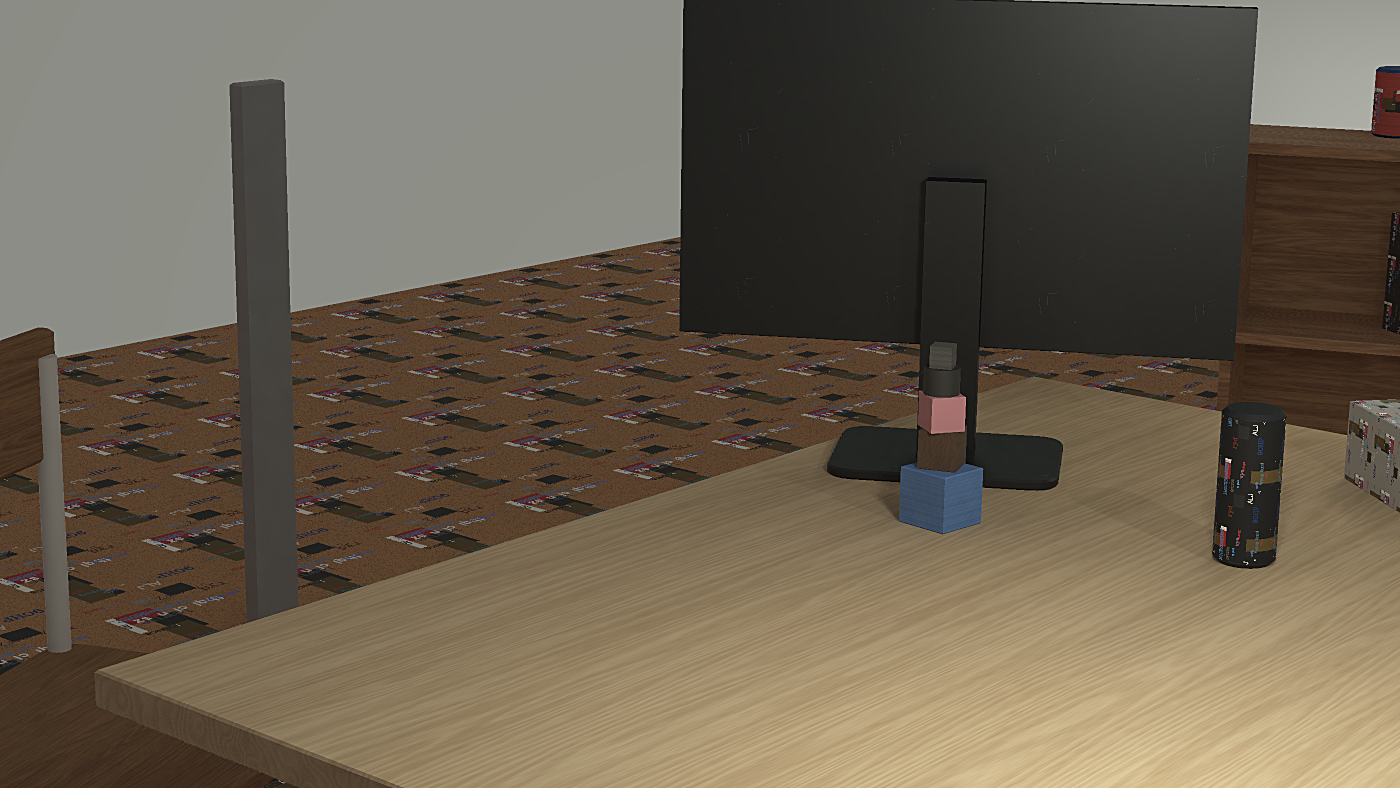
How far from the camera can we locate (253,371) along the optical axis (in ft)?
13.664

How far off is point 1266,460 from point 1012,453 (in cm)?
37.8

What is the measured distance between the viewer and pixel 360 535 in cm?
488.6

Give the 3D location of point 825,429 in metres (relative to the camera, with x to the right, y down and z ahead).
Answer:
(0.301, 0.085, 5.766)

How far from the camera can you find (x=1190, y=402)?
239.36 inches

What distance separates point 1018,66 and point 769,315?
0.339 meters

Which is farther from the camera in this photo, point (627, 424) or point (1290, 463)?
point (627, 424)

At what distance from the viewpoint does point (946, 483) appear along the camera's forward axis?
82.83 inches

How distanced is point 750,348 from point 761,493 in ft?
14.378

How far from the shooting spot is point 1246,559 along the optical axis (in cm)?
202.6

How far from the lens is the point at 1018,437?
94.64 inches

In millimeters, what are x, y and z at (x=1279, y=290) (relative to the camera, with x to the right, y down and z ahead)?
(984, -176, 4084)

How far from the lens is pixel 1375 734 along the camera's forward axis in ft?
5.483

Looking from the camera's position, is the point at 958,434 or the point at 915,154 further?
the point at 915,154

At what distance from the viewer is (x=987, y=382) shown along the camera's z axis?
6.259 meters

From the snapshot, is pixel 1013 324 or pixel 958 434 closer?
pixel 958 434

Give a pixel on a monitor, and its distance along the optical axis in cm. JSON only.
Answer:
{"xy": [966, 187], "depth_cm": 225.1}

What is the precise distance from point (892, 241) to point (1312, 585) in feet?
1.780
